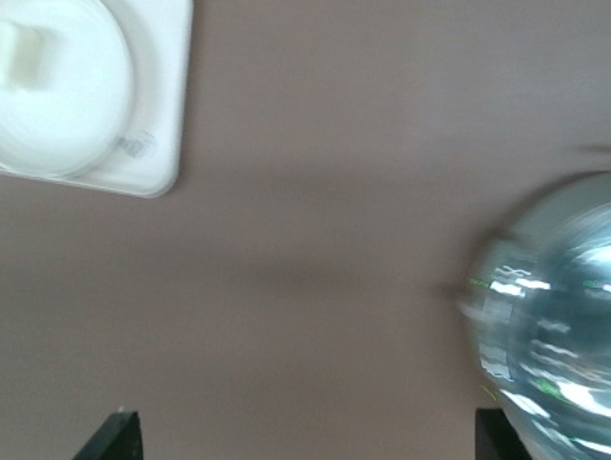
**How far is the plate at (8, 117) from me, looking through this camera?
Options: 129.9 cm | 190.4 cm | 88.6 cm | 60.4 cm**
60.4 cm

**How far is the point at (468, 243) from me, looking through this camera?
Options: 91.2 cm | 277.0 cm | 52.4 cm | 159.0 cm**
52.4 cm

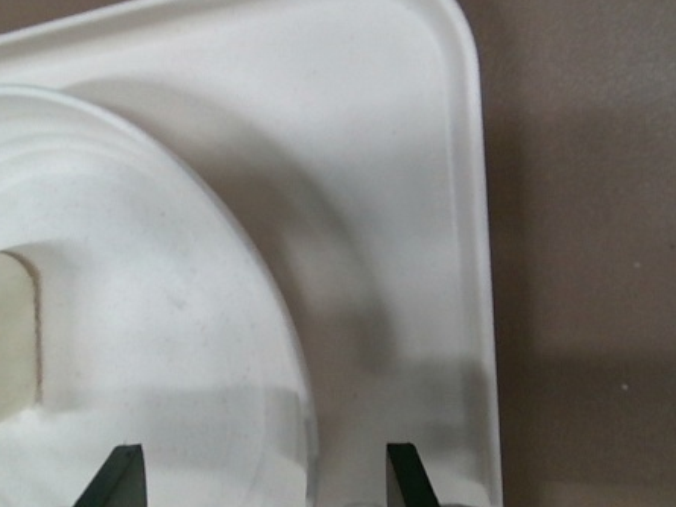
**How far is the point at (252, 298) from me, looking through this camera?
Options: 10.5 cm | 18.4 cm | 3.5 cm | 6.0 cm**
18.4 cm

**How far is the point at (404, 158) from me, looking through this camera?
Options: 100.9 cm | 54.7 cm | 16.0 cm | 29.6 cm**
16.0 cm

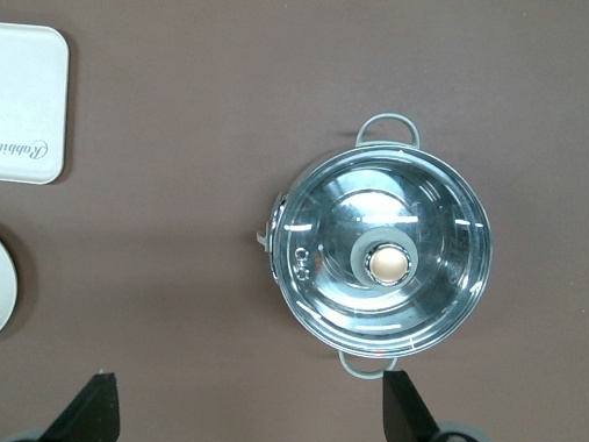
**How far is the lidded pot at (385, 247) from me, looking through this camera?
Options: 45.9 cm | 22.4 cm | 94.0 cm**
45.9 cm

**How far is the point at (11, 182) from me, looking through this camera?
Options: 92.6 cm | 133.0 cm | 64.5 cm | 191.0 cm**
64.5 cm

